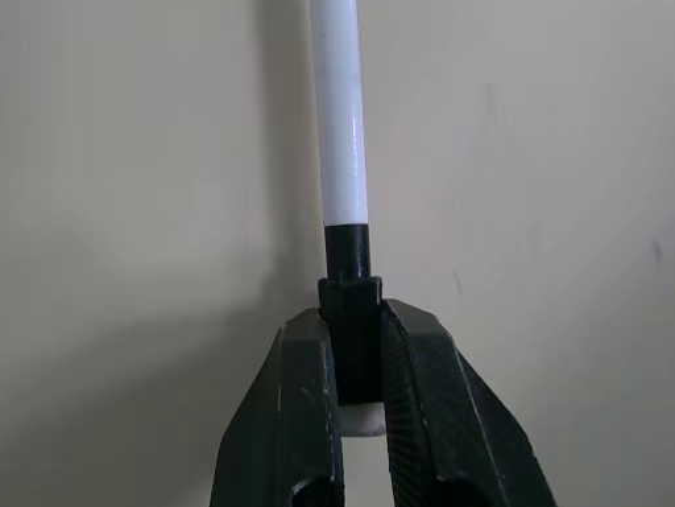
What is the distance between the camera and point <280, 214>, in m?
0.113 m

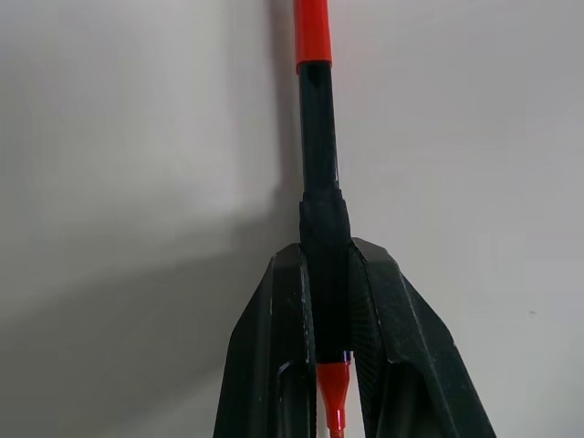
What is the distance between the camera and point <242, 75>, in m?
0.104 m

